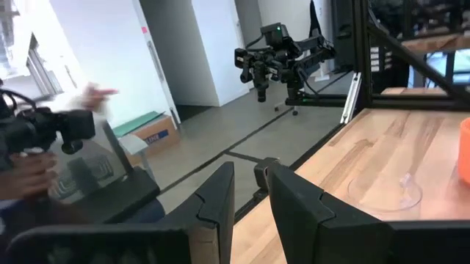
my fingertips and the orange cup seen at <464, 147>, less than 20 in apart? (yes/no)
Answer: Yes
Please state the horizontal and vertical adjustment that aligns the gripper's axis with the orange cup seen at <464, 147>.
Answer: 12.4 in right; 3.2 in down
